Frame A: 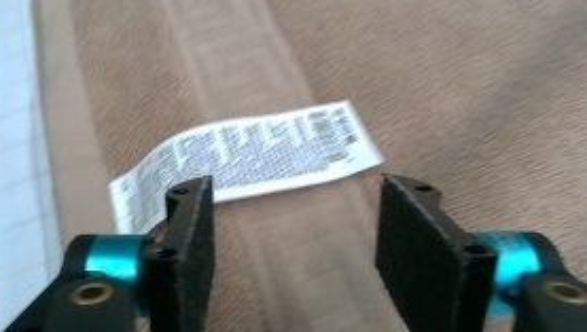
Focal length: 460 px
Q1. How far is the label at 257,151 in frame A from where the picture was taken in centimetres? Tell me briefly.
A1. 16.8 centimeters or so.

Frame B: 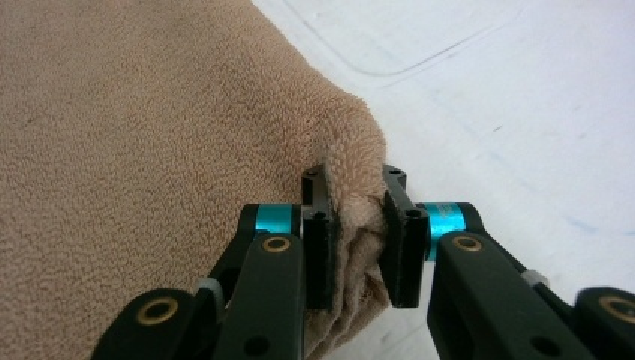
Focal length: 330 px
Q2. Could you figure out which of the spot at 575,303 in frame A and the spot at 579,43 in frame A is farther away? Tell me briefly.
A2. It would be the spot at 579,43 in frame A.

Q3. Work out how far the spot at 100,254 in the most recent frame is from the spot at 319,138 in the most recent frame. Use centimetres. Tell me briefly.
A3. roughly 9.5 centimeters

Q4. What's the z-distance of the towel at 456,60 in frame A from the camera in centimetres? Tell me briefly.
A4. Estimated at 19.4 centimeters.

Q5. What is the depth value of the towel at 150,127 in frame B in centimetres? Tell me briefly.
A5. 16.6 centimeters.

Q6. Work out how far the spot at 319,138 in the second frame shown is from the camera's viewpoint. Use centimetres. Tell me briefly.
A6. I'd estimate 11.4 centimeters.

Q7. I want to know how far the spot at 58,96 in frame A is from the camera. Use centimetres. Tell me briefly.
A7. Close to 19.6 centimeters.

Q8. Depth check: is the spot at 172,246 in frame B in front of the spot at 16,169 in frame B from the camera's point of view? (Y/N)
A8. Y

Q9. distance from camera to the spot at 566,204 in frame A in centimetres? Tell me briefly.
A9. It's about 15.6 centimeters away.

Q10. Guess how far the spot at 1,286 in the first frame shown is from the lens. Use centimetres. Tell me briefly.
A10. Depth: 14.6 centimeters.

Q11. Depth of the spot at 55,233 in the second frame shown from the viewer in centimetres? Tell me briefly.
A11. It's 13.1 centimeters away.

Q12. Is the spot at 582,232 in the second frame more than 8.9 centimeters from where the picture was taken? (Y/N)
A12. Y

